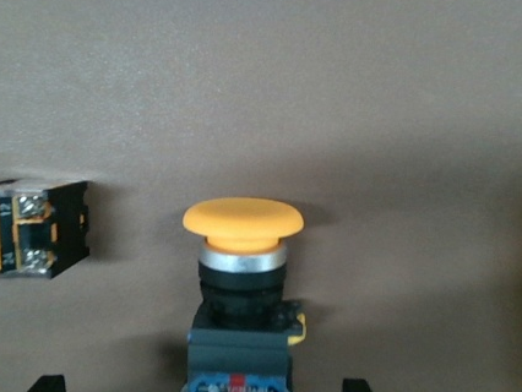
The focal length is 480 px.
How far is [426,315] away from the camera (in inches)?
6.89

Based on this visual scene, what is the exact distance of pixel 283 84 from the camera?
0.551ft

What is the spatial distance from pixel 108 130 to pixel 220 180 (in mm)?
45

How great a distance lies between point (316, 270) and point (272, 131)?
0.174 feet

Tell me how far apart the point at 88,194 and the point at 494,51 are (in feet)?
0.495

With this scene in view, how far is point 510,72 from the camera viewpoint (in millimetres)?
163

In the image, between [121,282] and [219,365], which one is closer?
[219,365]

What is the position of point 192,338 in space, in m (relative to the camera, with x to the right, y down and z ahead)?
(-0.022, 0.047, 0.153)

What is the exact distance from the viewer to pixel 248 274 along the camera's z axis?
149 mm

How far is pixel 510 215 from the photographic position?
0.552 feet

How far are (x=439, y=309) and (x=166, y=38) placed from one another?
0.139m

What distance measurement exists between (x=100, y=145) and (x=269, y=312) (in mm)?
86

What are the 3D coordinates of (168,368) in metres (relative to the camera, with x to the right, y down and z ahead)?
(-0.037, 0.068, 0.183)

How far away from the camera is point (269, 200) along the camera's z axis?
169mm

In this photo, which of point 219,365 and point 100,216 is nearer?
point 219,365

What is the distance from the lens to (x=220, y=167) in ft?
0.566

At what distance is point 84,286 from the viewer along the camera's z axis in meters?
0.181

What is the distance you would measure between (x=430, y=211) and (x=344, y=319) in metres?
0.051

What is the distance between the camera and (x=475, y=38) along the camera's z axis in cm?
16.3

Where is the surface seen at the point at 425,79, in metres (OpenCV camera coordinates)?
(0.056, -0.040, 0.165)
